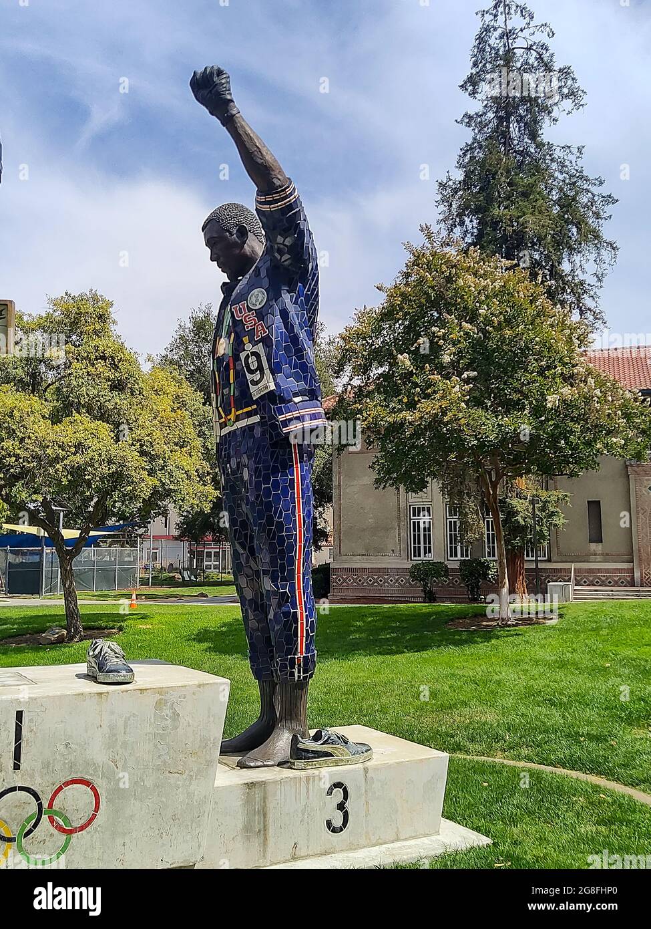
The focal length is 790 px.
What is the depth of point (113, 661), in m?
3.508
